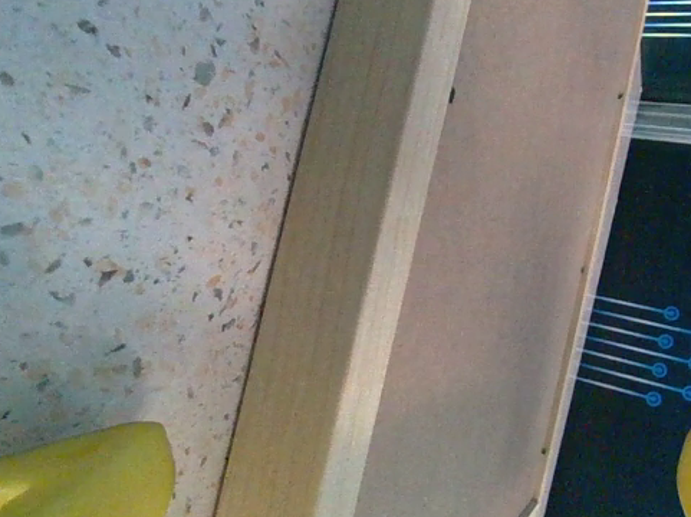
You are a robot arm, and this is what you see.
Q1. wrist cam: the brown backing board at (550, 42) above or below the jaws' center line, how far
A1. up 1.6 inches

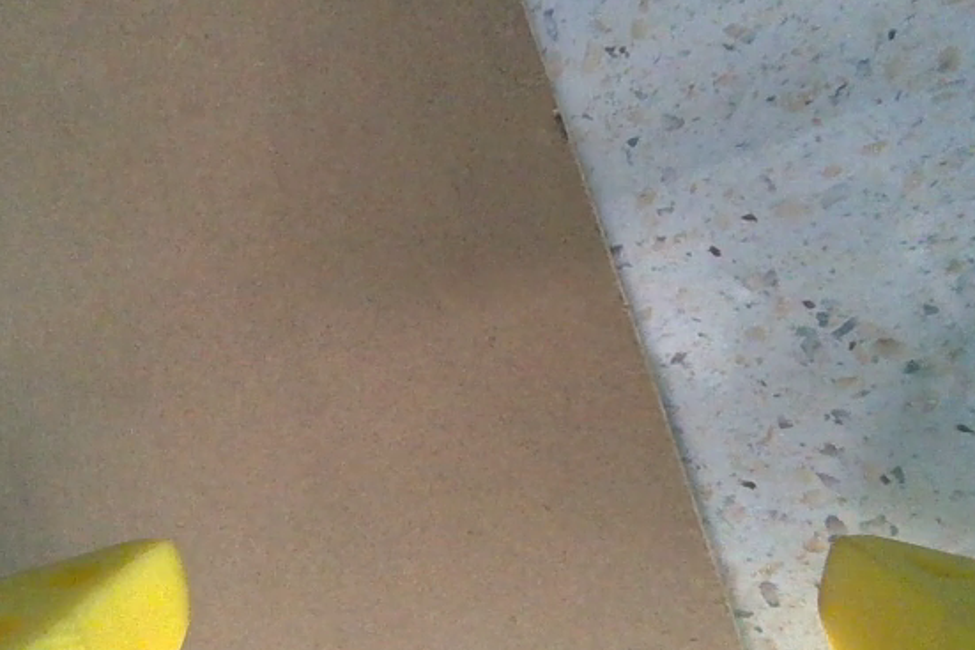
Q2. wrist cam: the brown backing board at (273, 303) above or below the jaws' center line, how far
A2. up 0.5 inches

